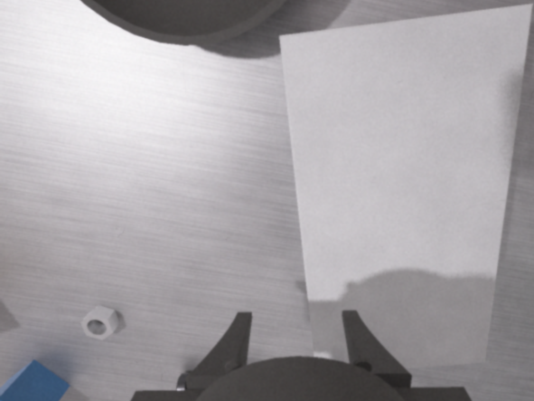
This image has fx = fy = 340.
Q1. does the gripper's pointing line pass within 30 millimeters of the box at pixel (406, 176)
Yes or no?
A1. No.

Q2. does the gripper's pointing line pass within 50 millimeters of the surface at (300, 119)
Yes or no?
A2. No.

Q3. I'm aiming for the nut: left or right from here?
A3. The nut? left.

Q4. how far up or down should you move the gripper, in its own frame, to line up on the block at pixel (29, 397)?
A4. Shift 78 millimeters down to line up.

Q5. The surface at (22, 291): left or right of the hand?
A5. My answer: left.

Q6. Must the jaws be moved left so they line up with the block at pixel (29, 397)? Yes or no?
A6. Yes.

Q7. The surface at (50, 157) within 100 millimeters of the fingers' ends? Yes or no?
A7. No.

